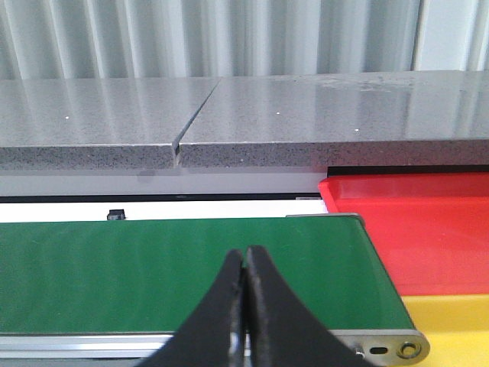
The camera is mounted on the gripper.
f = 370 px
Prompt: How far do the fingertips need to slide left or right to match up with the red tray @ (428, 230), in meters? No need to be exact. Answer in JSON. Use signs: + is right.
Response: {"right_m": 0.23}

Prompt: How far do the fingertips need to slide left or right to match up with the belt @ (182, 271), in meters? No need to be exact. Answer in JSON. Use signs: + is right.
Response: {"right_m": -0.05}

Prompt: How far do the fingertips need to slide left or right to match up with the yellow tray @ (451, 326), in meters? No need to be exact. Answer in JSON. Count right as positive.
Response: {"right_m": 0.17}

Prompt: How far does the arm still need to advance before the fingertips are even with the belt @ (182, 271), in meters? No need to be exact. Answer in JSON.
Response: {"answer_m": 0.16}

Prompt: How far is it, along the gripper's heading, from the fingertips to the yellow tray @ (451, 326), in meters? No need to be exact. Answer in JSON.
Response: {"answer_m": 0.15}

Prompt: Figure out if the end effector must move up or down in its own image frame to point at the yellow tray @ (451, 326). Answer in JSON.
Response: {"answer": "down"}

